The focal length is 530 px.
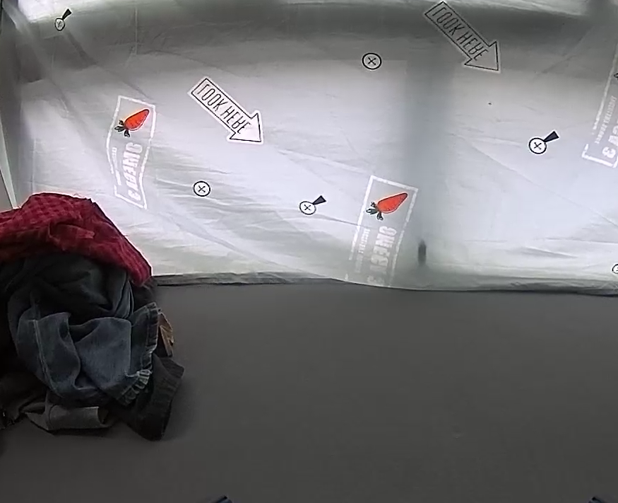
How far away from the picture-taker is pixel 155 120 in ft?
2.90

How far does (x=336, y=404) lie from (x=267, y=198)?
41.7 centimetres

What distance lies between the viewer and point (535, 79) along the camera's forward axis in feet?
2.51

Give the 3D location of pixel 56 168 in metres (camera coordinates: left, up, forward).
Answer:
(0.490, 0.183, 0.933)

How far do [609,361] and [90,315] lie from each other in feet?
2.43

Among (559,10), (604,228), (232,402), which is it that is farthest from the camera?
(604,228)

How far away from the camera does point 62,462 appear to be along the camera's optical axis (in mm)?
535

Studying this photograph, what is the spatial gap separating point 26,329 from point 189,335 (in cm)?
27.1

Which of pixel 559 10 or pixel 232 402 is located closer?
pixel 232 402

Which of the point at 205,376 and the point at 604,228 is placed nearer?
the point at 205,376

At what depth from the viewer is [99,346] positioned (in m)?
0.64

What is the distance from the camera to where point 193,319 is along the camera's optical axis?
85.5 centimetres

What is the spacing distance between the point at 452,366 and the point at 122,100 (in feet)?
2.34

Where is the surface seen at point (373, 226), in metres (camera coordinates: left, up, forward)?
(-0.109, 0.043, 0.902)

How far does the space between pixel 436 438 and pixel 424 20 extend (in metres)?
0.62

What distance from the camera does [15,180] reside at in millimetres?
924

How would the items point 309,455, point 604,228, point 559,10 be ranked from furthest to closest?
point 604,228 → point 559,10 → point 309,455

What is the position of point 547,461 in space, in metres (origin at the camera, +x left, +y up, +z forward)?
(-0.254, -0.221, 0.490)

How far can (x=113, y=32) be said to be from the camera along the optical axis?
839 mm

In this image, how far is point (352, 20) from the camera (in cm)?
78.7

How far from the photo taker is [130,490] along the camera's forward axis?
1.609 ft

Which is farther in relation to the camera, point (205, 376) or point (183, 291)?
point (183, 291)

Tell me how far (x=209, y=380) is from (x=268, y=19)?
56.4 cm
